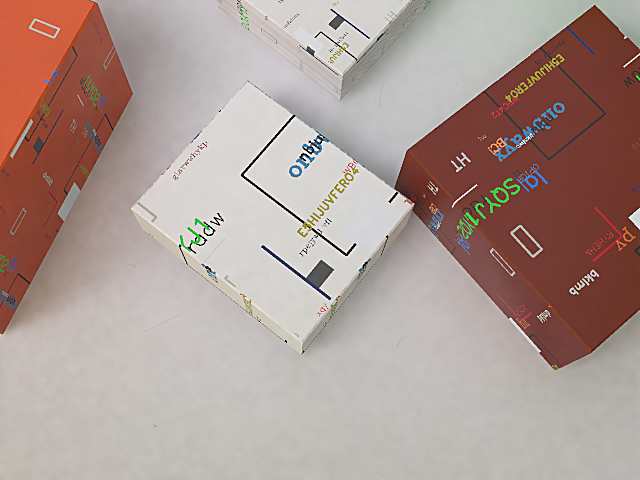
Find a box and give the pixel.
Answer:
(545, 188)

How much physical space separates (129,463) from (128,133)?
14.3 centimetres

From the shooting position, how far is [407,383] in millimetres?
357

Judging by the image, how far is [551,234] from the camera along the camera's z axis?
32.9 cm

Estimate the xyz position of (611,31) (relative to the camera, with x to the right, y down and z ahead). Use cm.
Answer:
(12.0, -8.6, 35.5)

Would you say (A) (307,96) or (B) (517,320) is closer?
(B) (517,320)

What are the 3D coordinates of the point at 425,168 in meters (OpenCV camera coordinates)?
(0.041, -0.028, 0.335)

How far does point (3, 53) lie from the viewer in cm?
31.1

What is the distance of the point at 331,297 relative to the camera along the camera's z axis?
1.105ft

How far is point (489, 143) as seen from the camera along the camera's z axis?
0.339m

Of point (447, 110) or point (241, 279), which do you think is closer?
point (241, 279)

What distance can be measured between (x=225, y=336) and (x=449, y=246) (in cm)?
10.2

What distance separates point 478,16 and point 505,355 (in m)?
0.161

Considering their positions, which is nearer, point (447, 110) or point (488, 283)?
point (488, 283)

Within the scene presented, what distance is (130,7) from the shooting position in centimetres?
40.4

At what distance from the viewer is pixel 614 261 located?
0.327 metres

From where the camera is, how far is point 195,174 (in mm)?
350
